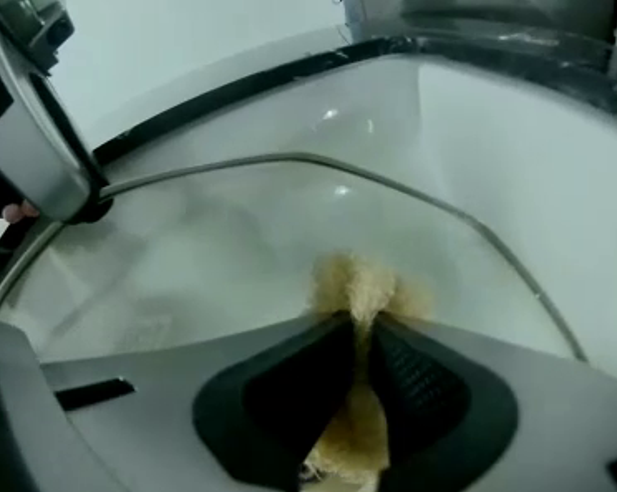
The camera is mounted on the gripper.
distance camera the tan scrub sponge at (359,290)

From the lens, the tan scrub sponge at (359,290) is about 116 mm away.

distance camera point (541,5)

From the lens, point (541,5) is about 128 mm away.

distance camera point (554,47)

From the lens, point (554,47) is about 64 mm away.

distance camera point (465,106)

From the lens, point (465,106) is about 123 mm away.

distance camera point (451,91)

From the lens, point (451,91) is about 128 mm away.

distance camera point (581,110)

From the lens, point (581,110) is about 57 mm away.

